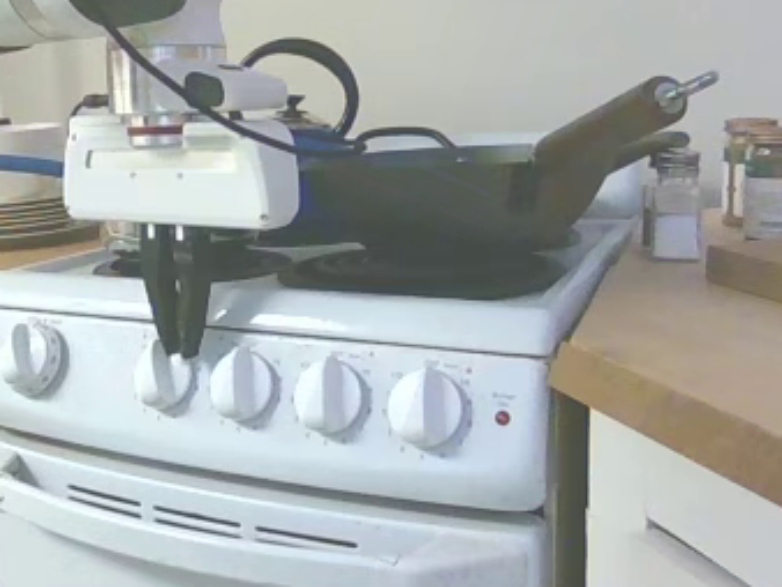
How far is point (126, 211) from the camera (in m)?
0.675
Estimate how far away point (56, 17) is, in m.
0.556
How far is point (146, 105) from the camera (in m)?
0.623
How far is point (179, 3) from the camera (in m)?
0.595
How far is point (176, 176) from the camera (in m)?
0.643
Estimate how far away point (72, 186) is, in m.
0.705
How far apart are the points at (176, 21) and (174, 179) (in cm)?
10.8
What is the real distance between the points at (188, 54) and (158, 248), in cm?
14.4
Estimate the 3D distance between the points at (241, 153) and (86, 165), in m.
0.149
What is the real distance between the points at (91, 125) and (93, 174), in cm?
3.6
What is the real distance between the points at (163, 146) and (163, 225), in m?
0.057
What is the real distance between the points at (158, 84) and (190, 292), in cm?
15.2
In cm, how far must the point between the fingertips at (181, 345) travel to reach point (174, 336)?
1.5
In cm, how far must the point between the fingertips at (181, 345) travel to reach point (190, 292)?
4.6
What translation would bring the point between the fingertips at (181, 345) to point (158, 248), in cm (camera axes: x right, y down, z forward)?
-1.6, -7.2, -1.1
